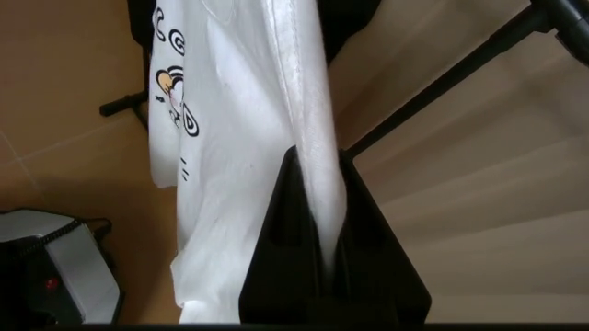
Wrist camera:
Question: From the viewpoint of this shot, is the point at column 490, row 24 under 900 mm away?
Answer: yes

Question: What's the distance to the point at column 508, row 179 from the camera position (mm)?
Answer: 646 mm

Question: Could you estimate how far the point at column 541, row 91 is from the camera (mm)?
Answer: 527 mm

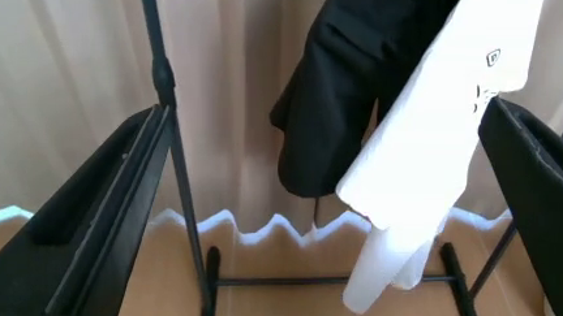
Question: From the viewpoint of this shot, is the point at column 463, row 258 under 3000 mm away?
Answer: yes

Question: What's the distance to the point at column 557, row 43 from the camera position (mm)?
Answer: 924 mm

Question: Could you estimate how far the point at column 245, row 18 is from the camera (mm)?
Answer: 930 mm

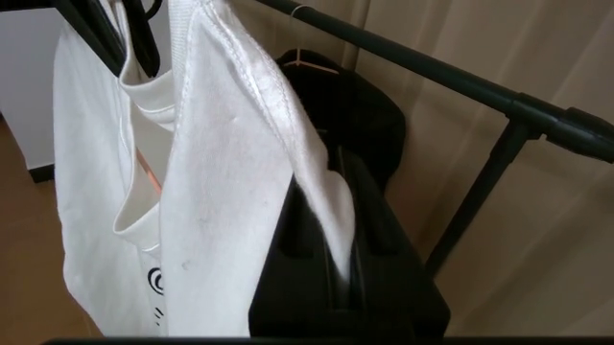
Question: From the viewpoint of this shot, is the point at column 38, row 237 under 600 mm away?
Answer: no

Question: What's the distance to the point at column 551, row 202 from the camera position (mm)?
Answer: 556 mm

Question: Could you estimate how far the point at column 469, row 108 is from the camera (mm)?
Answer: 618 mm

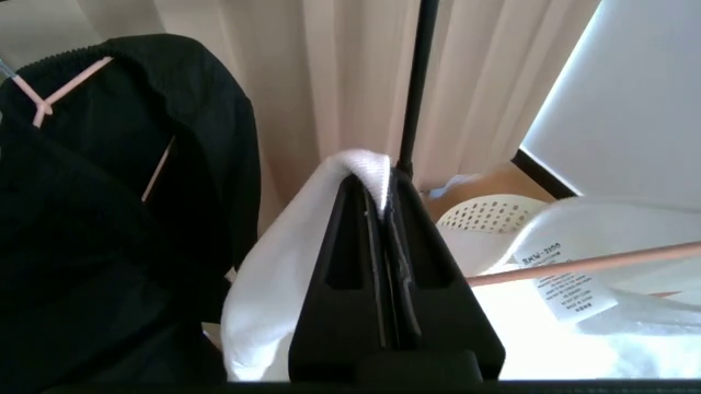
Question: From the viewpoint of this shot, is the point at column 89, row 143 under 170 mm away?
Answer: no

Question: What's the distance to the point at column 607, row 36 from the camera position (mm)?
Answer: 1096 mm

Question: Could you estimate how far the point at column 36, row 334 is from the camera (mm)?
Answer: 240 mm

